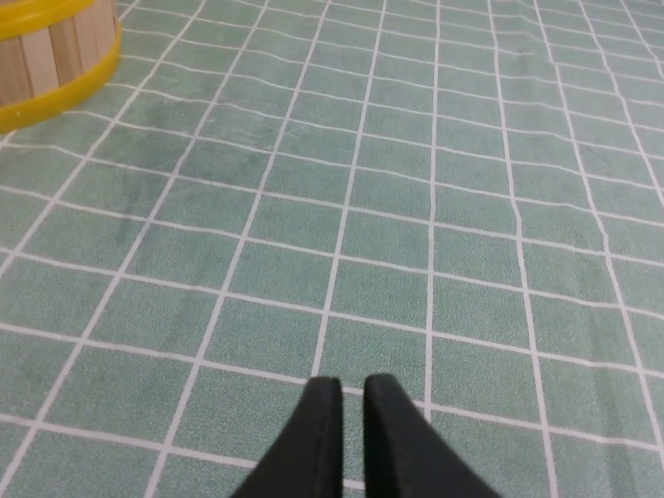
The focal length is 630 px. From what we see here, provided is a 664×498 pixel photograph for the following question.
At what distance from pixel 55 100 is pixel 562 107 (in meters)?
0.34

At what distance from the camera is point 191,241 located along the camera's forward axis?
12.09 inches

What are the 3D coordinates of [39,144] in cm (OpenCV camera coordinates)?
(-16.1, -5.8, 34.7)

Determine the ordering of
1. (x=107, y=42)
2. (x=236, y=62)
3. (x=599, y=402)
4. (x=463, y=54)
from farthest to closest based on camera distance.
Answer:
(x=463, y=54)
(x=236, y=62)
(x=107, y=42)
(x=599, y=402)

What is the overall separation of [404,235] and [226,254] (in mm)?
95

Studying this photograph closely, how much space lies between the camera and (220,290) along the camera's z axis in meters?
0.29

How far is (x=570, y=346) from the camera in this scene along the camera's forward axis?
0.29 m

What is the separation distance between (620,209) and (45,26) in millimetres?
340

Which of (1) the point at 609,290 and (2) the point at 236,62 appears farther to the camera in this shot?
(2) the point at 236,62

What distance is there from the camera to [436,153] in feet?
1.29

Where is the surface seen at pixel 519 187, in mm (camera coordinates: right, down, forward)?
(112, -37, 380)

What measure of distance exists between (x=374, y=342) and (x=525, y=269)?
0.325 feet

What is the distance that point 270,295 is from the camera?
28.8 cm

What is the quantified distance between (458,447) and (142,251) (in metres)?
0.17

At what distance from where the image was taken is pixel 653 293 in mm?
324

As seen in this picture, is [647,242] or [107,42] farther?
[107,42]

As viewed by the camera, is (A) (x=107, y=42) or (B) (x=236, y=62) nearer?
(A) (x=107, y=42)

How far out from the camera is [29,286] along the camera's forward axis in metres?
0.27

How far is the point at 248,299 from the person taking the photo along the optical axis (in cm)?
28.5

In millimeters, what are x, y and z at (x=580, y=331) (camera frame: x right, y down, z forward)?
(117, 39, 297)

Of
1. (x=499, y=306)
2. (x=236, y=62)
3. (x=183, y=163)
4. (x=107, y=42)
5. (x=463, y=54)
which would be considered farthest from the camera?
(x=463, y=54)

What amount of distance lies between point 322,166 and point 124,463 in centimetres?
20.5

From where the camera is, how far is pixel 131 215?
12.41 inches
